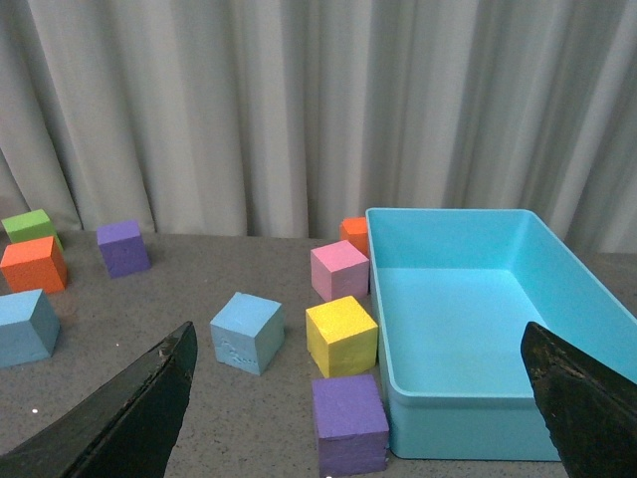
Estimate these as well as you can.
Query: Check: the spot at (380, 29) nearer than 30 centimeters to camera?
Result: No.
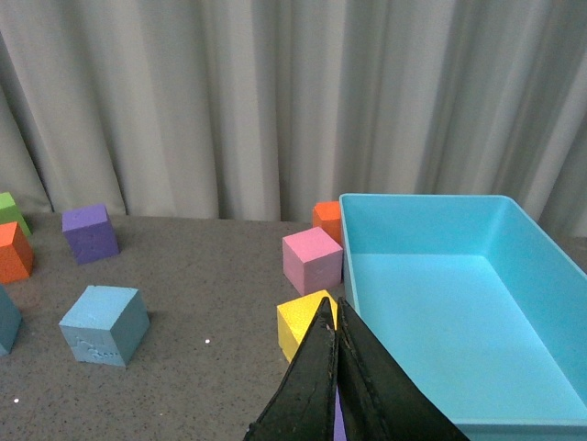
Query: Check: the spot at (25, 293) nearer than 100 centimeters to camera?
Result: Yes.
